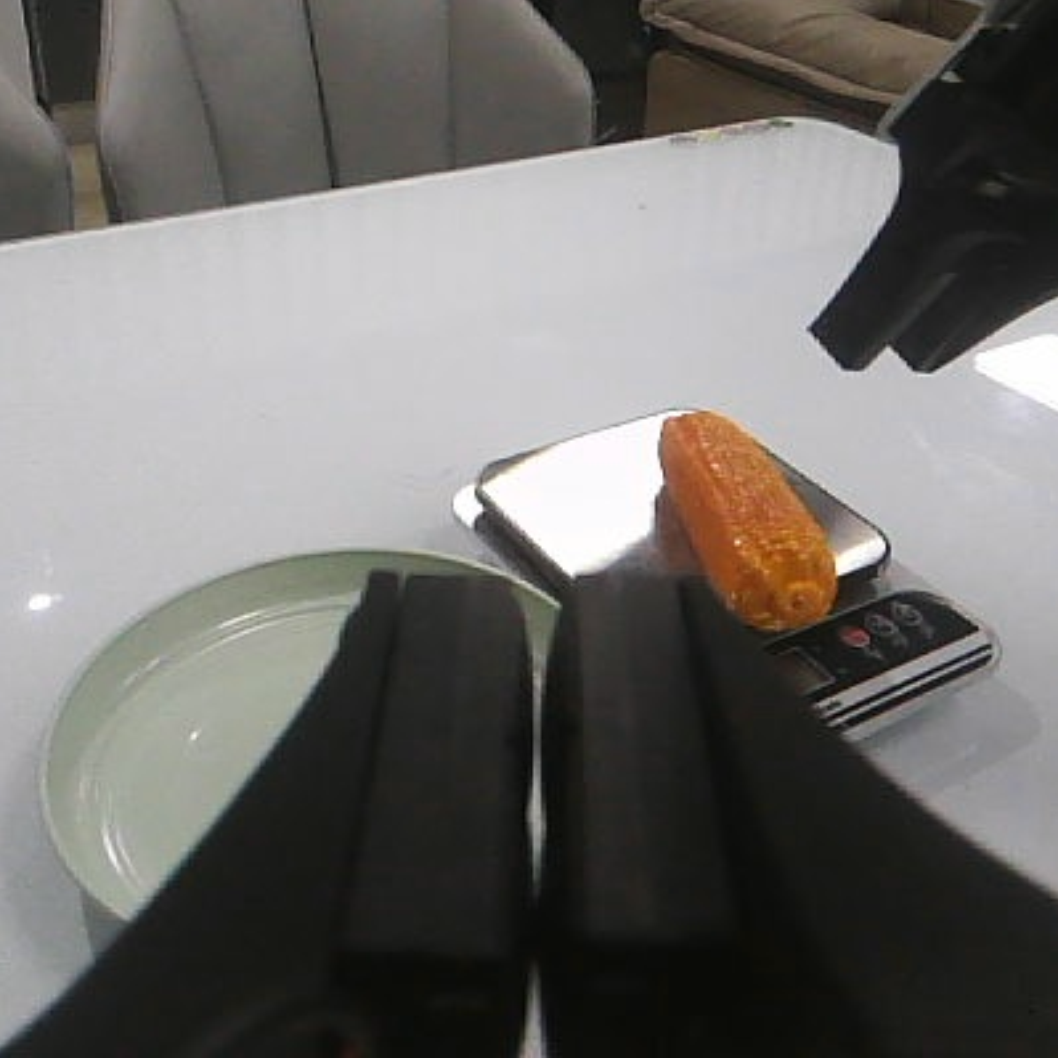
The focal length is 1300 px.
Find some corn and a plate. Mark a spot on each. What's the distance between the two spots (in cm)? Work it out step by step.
Corn: pixel (762, 547), depth ≈ 46.8 cm
Plate: pixel (184, 701), depth ≈ 47.7 cm
Offset across the image ≈ 21.8 cm
Depth offset = 47.7 - 46.8 = 0.9 cm
Distance = √(offset across the image² + depth offset²) = √(21.8² + 0.9²) = 21.8 cm
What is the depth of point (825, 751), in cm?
8.7
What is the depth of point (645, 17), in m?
2.070
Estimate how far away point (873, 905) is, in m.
0.070
